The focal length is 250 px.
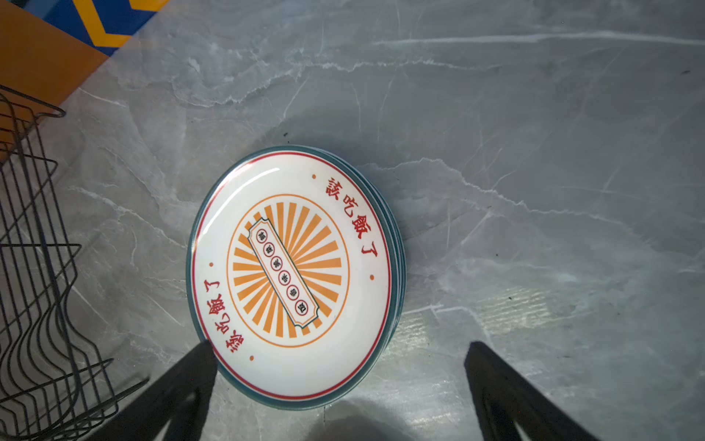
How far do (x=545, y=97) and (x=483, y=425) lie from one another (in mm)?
191

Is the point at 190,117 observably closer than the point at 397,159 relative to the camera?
No

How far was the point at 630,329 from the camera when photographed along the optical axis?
0.493ft

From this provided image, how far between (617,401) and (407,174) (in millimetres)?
185

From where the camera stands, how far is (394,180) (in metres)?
0.203

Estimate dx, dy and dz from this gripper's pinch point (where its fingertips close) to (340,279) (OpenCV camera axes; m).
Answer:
(-0.001, -0.005, 0.091)

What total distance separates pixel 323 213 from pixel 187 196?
0.606 feet

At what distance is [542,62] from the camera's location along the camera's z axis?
0.567 ft

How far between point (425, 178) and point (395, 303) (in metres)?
0.093

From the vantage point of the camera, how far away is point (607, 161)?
0.158 metres

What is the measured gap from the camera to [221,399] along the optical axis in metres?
0.248

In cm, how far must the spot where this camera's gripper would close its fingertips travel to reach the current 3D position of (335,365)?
9.6

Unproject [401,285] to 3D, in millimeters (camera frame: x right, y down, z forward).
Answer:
(40, 46, 170)

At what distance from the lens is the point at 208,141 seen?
0.273m

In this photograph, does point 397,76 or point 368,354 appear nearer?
point 368,354

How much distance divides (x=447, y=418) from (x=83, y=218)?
19.01 inches

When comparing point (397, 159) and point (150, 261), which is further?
point (150, 261)

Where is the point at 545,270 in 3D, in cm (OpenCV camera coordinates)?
(13.5, 3.6, 16.6)

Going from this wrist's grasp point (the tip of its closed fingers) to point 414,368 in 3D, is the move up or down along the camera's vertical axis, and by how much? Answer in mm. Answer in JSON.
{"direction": "down", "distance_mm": 61}

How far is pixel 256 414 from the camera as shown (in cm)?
23.4

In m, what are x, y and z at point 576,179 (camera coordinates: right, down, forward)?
(0.153, -0.021, 0.163)

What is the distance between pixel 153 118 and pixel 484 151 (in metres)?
0.365

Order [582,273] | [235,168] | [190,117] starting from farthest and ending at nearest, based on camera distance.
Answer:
1. [190,117]
2. [235,168]
3. [582,273]

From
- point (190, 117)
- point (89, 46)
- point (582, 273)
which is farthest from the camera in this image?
point (89, 46)

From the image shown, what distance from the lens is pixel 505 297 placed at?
173 mm

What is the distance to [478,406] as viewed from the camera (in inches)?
3.49

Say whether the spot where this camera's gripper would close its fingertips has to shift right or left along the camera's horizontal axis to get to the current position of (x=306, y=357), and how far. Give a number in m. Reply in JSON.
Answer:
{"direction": "left", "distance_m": 0.028}
